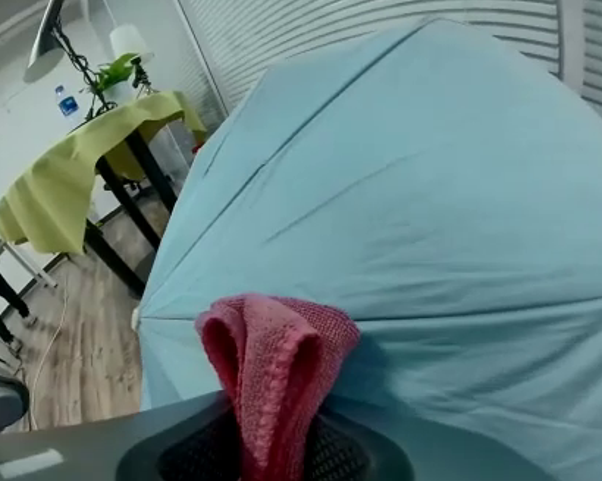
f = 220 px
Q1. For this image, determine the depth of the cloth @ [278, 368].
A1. about 0.063 m

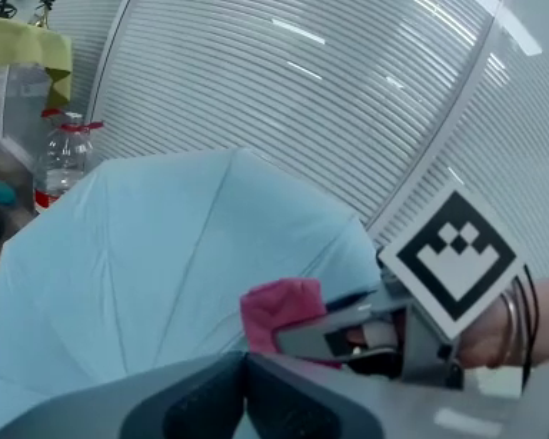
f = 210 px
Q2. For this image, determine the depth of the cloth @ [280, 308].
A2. about 0.186 m

